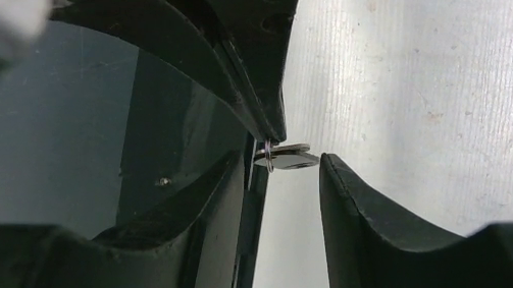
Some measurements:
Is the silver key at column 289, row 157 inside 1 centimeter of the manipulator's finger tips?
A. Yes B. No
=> B. No
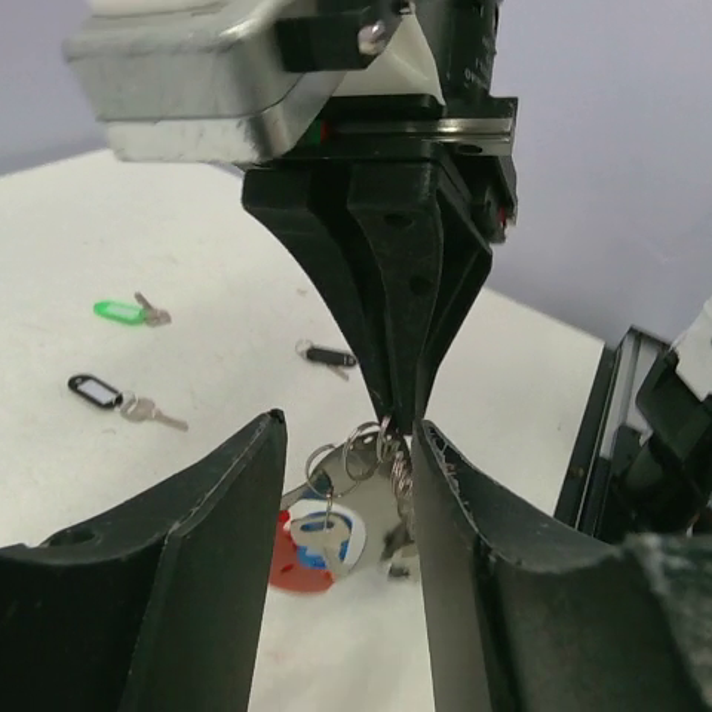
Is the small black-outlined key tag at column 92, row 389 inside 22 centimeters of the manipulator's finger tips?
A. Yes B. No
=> B. No
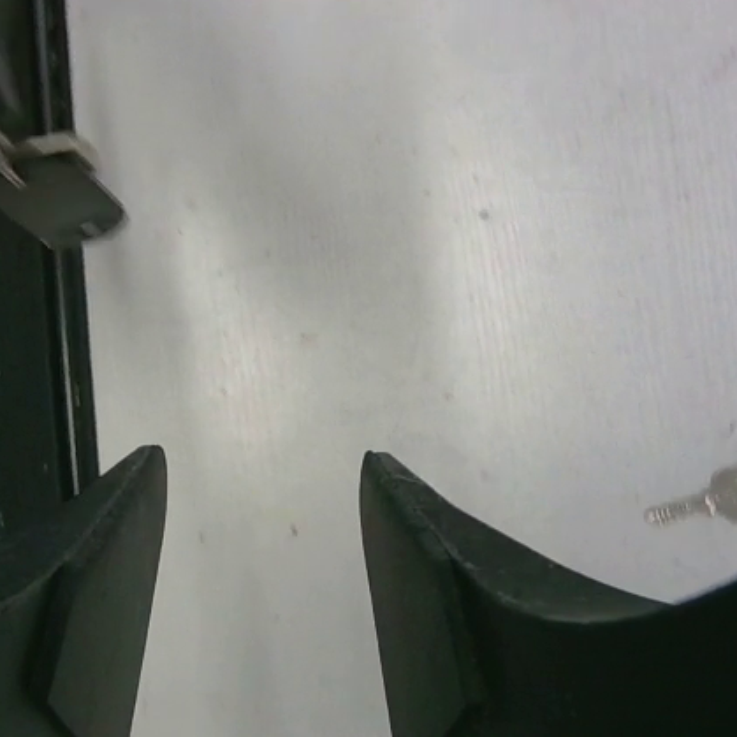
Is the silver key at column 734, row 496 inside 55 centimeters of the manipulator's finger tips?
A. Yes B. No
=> A. Yes
